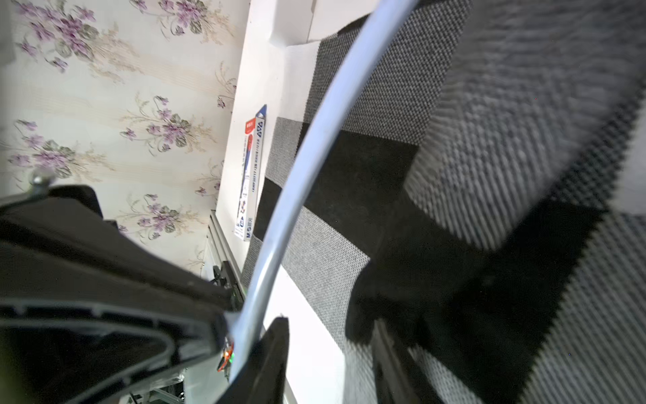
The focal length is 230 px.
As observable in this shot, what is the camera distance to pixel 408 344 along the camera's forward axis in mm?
111

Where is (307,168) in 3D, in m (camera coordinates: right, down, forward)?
(-0.005, -0.008, 0.061)

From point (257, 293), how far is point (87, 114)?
60.7cm

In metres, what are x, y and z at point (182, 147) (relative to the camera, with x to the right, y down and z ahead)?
(-0.342, -0.117, 0.540)

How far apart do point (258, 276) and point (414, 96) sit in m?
0.13

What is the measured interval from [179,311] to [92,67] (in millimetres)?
594

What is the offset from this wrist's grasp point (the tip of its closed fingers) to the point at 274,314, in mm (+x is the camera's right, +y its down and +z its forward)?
(-59, 73, 168)

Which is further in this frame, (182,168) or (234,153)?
(182,168)

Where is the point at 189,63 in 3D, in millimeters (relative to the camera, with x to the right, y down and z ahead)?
(-297, -280, 497)

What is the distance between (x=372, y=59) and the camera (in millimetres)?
54

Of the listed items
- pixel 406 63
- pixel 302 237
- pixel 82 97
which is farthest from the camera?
pixel 82 97

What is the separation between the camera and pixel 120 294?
0.208 ft

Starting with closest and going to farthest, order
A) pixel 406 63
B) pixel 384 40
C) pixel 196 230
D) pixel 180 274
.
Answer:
pixel 384 40, pixel 180 274, pixel 406 63, pixel 196 230

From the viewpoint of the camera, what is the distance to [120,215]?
52.3 centimetres

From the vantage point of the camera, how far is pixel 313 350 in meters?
0.20

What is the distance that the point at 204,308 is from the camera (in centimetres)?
7.0

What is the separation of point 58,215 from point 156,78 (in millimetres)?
535

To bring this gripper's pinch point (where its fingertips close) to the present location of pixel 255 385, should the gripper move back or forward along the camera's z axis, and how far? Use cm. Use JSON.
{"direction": "back", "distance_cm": 3.2}

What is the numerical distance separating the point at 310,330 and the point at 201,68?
561 mm

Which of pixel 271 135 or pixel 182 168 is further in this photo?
pixel 182 168

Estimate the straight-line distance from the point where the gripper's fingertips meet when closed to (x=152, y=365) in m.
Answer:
0.06

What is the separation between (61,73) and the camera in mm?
407

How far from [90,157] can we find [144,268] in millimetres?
585

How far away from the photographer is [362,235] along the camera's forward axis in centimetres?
16.0

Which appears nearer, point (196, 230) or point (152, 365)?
point (152, 365)

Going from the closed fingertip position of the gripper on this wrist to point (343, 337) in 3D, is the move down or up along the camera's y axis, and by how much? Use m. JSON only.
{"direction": "down", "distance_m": 0.043}

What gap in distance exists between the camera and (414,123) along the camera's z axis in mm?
134
